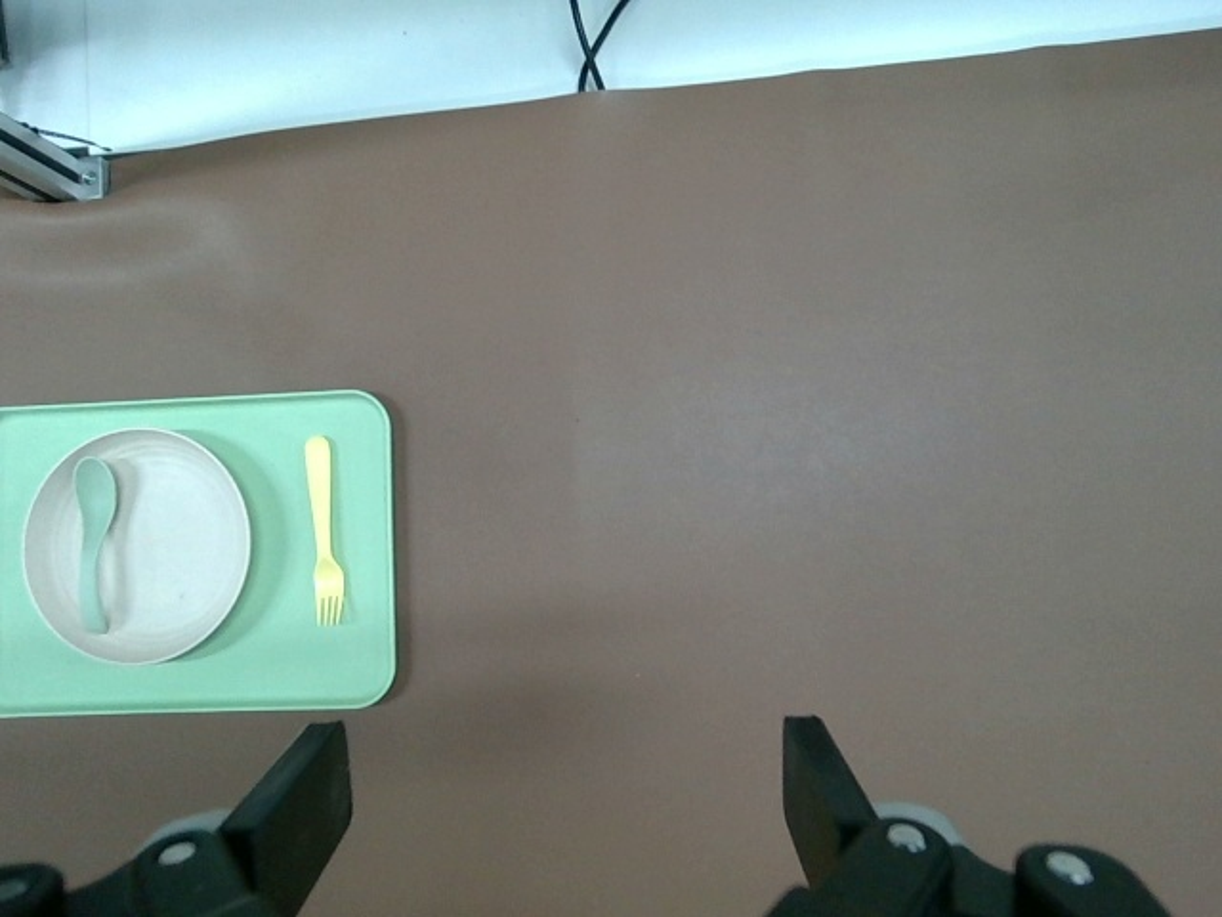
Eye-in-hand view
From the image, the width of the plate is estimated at 7.6 inches.
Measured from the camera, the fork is 24.6 inches away.
